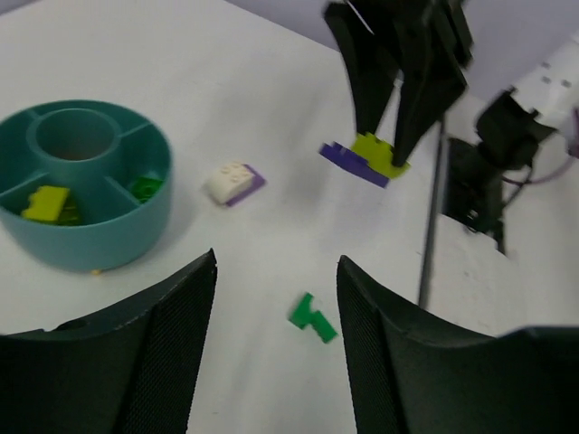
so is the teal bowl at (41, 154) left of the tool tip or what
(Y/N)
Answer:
Y
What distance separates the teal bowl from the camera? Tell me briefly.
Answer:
Looks like 26.3 cm.
